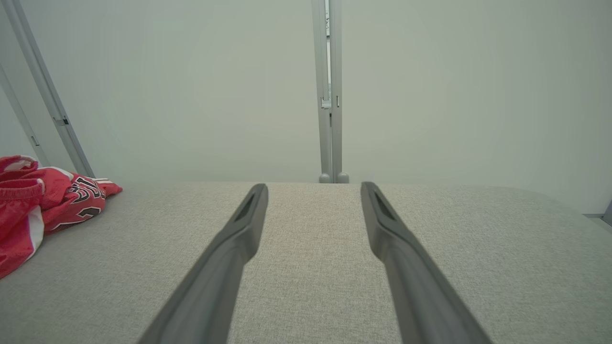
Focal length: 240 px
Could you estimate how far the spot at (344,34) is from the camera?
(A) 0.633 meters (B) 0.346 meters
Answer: A
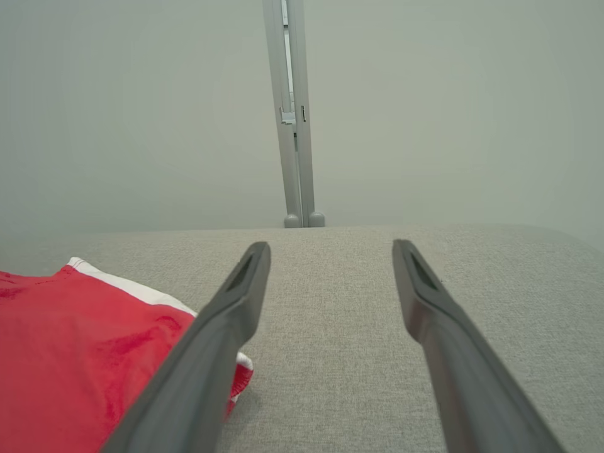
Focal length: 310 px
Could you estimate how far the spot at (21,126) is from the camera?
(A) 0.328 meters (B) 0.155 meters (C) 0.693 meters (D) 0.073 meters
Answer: C
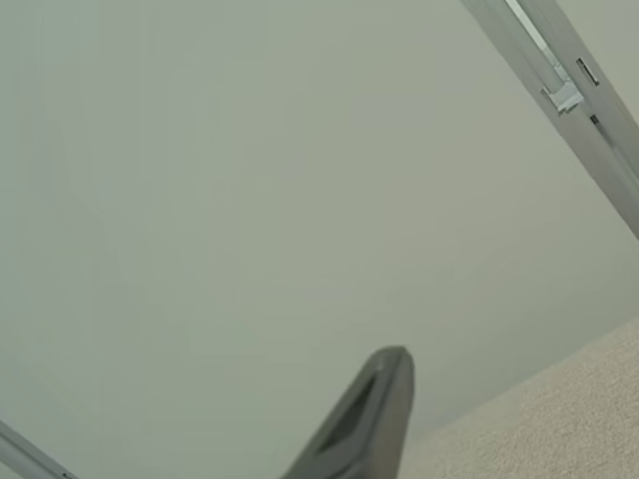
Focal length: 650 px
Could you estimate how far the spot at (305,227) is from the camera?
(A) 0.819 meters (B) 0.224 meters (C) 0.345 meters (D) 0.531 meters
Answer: A
